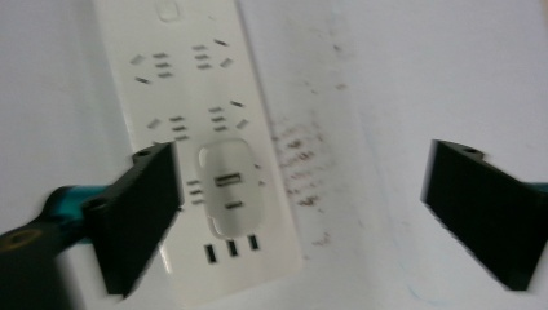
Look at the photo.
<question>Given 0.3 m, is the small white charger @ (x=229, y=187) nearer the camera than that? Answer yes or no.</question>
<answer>Yes.</answer>
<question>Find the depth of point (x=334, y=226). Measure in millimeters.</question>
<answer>221</answer>
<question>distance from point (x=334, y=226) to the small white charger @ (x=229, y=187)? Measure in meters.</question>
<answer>0.092</answer>
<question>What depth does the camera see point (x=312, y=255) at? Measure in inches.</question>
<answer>8.5</answer>
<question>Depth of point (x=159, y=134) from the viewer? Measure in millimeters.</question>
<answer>177</answer>
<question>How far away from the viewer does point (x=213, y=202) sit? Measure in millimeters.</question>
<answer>180</answer>
